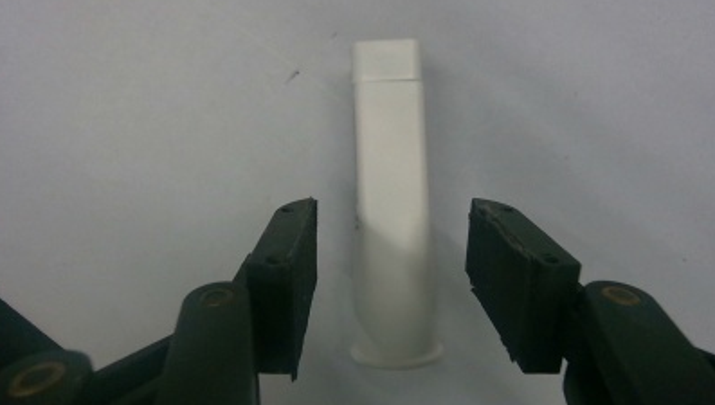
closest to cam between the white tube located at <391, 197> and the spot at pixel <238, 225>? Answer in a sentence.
The white tube located at <391, 197> is closer.
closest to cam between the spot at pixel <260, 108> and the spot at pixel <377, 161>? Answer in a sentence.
The spot at pixel <377, 161> is closer.
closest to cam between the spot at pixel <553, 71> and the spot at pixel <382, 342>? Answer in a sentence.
The spot at pixel <382, 342> is closer.
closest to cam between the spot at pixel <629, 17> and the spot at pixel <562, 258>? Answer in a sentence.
The spot at pixel <562, 258> is closer.
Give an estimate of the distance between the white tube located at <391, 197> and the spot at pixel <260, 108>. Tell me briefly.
Around 7.4 cm.
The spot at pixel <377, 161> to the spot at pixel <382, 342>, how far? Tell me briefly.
Roughly 4.6 cm.
